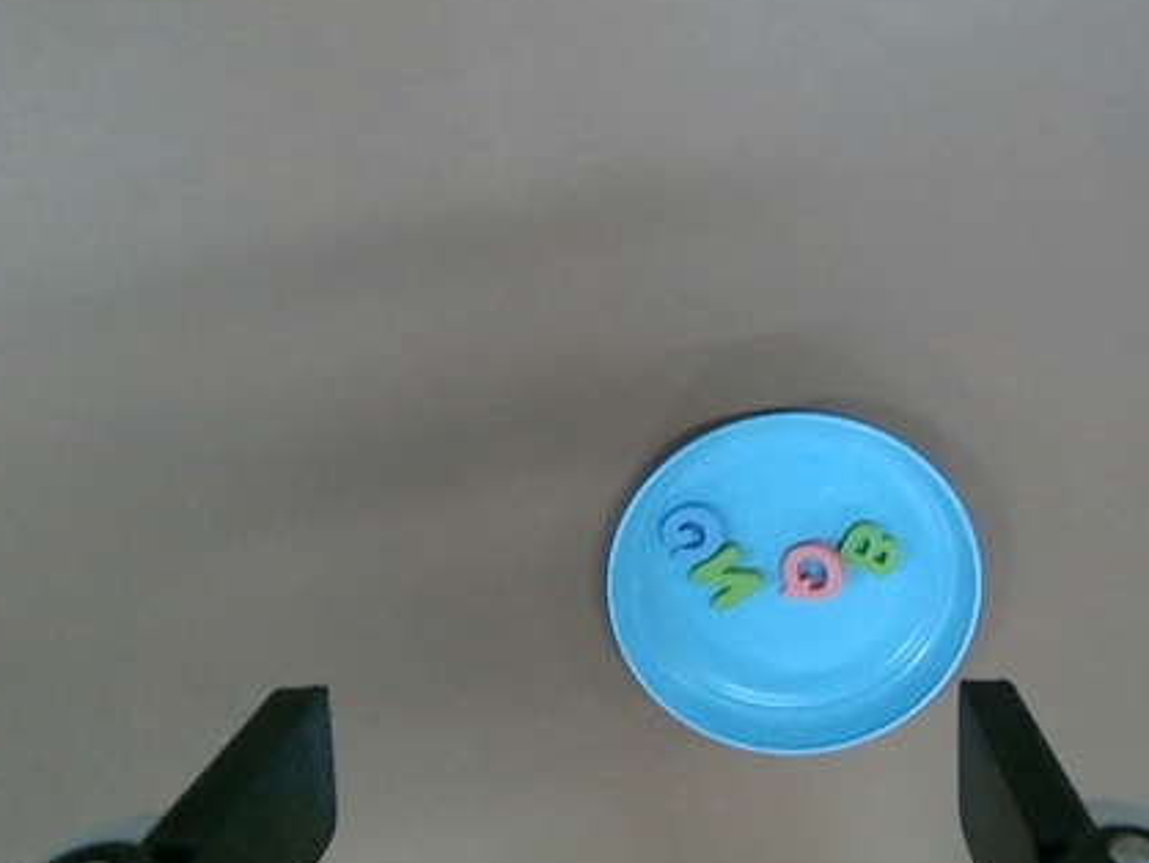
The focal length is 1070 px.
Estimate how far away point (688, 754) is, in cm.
61.5
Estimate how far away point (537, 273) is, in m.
0.550
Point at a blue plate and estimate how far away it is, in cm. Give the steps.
Location: (798, 573)
Opposite edges: (608, 584), (979, 584)
Apparent size = 979 - 608 = 371 px
True size ~ 19.8 cm
Distance from the camera = focal length * true size / apparent size = 1070 * 19.8 / 371 = 57.1 cm
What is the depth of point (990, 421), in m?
0.567
